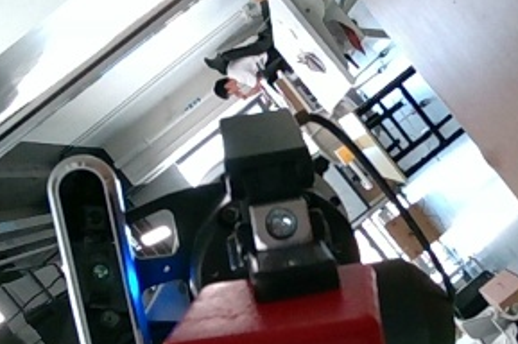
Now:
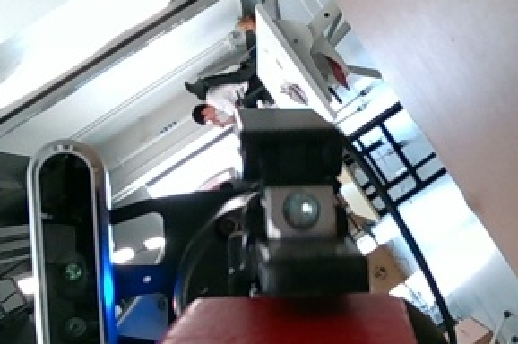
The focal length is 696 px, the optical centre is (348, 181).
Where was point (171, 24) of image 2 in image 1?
[187, 3]
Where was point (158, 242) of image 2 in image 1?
[173, 234]
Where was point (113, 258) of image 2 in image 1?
[136, 252]
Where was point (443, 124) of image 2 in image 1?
[455, 84]
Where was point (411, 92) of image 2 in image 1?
[421, 55]
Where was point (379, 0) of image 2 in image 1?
out of view
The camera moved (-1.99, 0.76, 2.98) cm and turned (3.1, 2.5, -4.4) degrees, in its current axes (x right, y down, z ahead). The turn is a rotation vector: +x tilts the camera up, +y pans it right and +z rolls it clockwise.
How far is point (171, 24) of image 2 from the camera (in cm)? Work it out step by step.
Match in image 1: (187, 3)
Lens distortion: small
With the camera's turn undone = (187, 3) rotated by (-3.1, -2.5, 4.4) degrees = (170, 28)
Disparity in y = 28 − 24 = 4 px, too small to triangulate
Depth ≈ 128.8 cm
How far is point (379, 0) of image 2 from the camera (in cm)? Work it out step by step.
Match in image 1: out of view, so can't triangulate
Depth ≈ 112.2 cm
